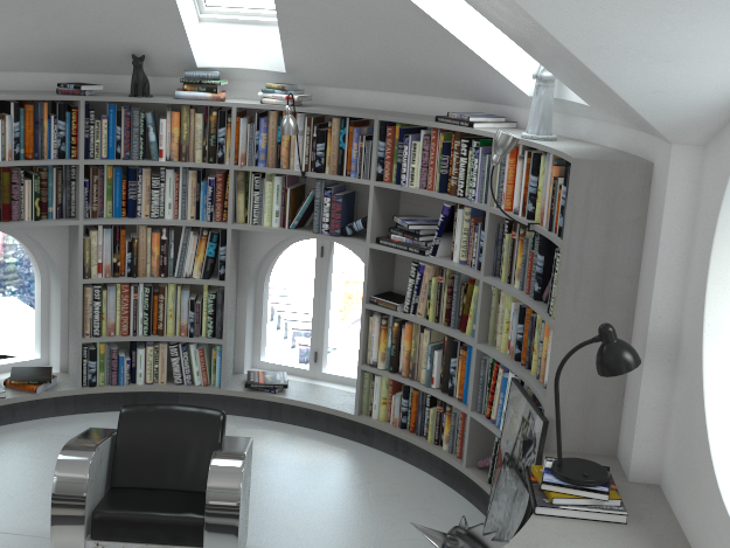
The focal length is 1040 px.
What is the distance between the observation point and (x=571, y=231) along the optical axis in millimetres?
4654

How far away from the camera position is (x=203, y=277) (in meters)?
6.66

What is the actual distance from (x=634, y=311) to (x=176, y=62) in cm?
331

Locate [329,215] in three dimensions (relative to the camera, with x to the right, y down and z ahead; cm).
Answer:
(-22, -36, 639)

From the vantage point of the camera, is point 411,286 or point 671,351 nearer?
point 671,351

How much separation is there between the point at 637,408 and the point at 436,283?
1727mm

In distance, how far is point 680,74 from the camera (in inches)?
139

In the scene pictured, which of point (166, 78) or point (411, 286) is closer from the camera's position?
point (411, 286)

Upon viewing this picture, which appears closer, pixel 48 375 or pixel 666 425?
pixel 666 425

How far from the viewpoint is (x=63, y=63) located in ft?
20.7

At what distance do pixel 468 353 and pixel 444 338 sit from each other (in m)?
0.23

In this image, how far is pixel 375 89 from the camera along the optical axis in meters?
6.44

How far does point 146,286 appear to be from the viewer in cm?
662

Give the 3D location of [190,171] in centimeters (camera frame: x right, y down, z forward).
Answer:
(-111, -65, 652)

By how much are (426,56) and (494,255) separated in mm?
1172

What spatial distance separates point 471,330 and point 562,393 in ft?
3.62

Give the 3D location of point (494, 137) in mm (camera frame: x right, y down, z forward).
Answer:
(678, -719, 5473)

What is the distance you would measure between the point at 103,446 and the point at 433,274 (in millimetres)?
2240

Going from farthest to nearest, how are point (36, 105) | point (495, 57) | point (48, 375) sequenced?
point (48, 375)
point (36, 105)
point (495, 57)

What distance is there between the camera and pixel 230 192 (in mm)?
6490

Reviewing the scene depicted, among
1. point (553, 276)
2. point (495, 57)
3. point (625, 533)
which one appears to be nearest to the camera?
point (625, 533)

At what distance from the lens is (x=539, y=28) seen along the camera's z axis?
3.40 meters

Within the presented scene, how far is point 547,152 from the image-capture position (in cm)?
513
